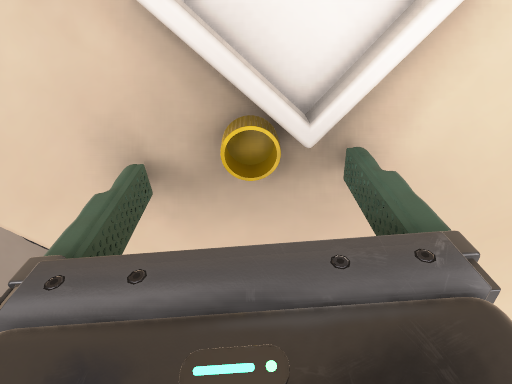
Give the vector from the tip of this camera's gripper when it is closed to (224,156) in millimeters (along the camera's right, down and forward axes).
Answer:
(-11, -7, -13)

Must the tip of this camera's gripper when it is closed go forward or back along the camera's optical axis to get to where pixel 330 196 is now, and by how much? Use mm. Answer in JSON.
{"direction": "forward", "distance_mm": 25}

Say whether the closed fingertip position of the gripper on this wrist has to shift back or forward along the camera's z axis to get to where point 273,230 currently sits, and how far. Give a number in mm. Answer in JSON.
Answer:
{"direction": "forward", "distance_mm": 39}

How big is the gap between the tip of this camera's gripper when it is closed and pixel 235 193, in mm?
26

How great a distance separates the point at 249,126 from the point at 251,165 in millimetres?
33

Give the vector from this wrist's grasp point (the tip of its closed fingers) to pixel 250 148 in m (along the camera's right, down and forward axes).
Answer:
(0.002, -0.013, 0.003)

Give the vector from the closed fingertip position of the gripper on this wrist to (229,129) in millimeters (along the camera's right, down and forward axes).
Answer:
(-8, -21, -13)

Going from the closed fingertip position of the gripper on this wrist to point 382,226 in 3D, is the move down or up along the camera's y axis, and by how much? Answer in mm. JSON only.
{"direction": "down", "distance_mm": 26}

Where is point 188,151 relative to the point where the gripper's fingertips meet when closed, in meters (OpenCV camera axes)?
(-0.034, -0.012, 0.005)

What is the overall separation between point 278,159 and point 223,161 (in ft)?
0.096

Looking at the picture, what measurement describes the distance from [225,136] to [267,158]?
3.2 centimetres

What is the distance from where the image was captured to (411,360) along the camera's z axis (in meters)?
0.050

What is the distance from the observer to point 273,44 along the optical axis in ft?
0.434

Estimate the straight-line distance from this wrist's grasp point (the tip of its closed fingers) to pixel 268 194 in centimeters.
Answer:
3.0

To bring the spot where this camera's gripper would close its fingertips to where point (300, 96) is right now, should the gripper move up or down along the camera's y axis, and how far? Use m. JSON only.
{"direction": "up", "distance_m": 0.036}

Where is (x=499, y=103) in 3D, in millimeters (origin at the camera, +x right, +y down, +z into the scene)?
(134, -49, 159)

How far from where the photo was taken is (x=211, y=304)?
6.3 centimetres

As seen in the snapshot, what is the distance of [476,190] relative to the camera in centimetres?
18.9

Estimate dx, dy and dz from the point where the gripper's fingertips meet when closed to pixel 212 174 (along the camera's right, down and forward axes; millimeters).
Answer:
(-21, 1, 13)

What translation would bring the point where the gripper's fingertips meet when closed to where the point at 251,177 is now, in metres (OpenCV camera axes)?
(0.003, 0.004, -0.005)
